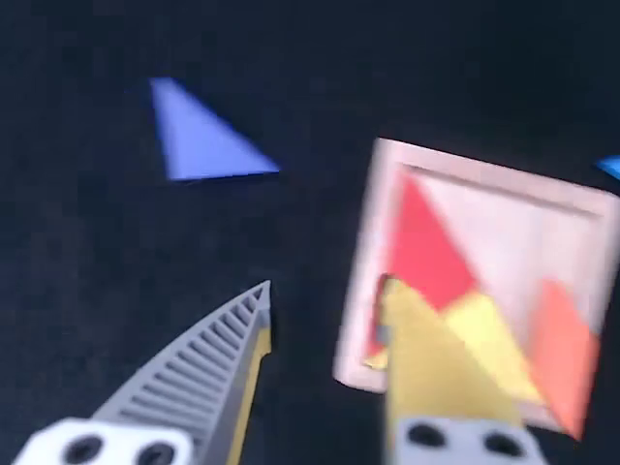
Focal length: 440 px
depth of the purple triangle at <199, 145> 207mm or so.
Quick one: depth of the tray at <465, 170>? It's about 216mm away.
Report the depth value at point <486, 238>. Depth: 221mm.
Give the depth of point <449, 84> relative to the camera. It's 214mm away.
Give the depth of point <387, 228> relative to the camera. Roughly 216mm from the viewpoint.
